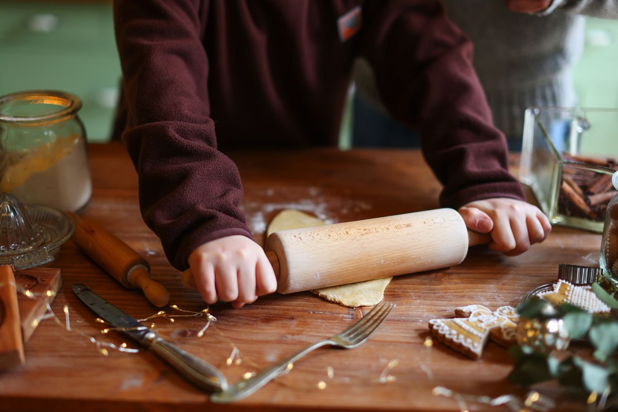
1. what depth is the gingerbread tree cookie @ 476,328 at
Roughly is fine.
Maybe 33 inches.
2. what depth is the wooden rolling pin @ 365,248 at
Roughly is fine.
Maybe 36 inches.
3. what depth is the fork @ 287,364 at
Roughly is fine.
Maybe 32 inches.
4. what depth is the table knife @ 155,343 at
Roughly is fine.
Maybe 32 inches.
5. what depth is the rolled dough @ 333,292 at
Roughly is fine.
Maybe 36 inches.
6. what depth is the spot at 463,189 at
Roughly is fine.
Maybe 41 inches.
